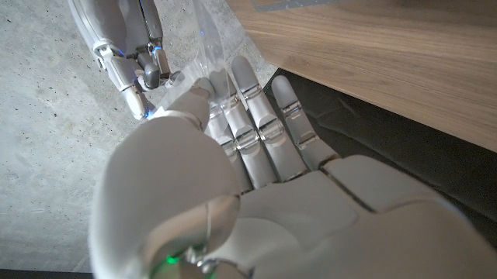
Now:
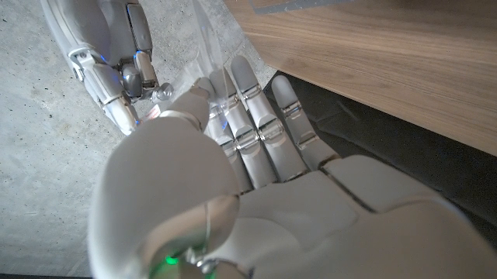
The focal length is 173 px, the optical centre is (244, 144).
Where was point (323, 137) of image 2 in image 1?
[323, 134]
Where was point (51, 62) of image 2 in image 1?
[55, 61]
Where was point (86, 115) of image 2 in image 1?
[90, 113]
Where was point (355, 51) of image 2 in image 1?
[355, 48]
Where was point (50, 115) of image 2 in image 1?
[55, 114]
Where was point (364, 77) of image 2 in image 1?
[364, 75]
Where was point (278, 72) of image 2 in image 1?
[279, 70]
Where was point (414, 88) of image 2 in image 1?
[413, 85]
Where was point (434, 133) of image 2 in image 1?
[433, 129]
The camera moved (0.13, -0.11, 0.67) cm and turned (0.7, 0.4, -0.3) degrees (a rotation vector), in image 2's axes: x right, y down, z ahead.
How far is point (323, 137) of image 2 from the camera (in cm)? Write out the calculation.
In image 1: (323, 134)
Lens distortion: small
Without the rotation = (323, 134) rotated by (-0.7, -0.4, 0.3) degrees = (322, 137)
Disparity in x = 322 − 323 = -1 px, too small to triangulate
Estimated depth ≈ 47.5 cm
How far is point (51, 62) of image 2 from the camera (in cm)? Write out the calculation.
In image 1: (55, 61)
Lens distortion: small, but non-square pixels can throw off triangulation
Estimated depth ≈ 56.4 cm
